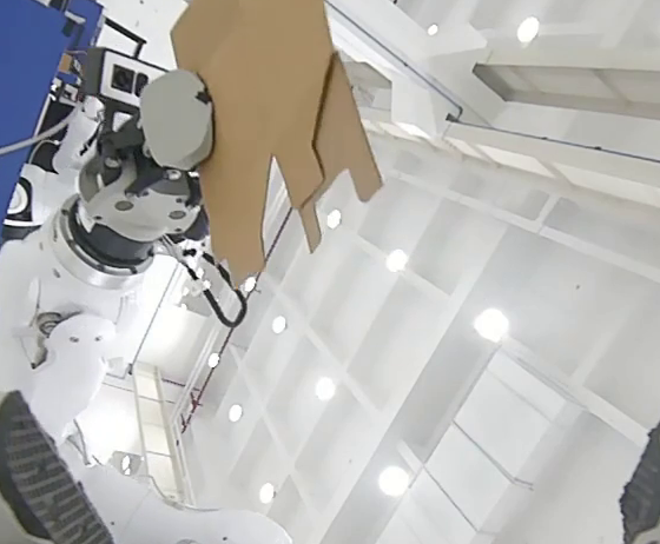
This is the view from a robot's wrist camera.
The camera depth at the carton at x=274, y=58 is 31 cm.
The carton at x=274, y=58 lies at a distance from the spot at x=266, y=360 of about 833 cm.
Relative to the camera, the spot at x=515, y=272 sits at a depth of 600 cm.
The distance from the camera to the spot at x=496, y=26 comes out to 660 cm.
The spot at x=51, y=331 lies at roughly 49 cm from the camera.
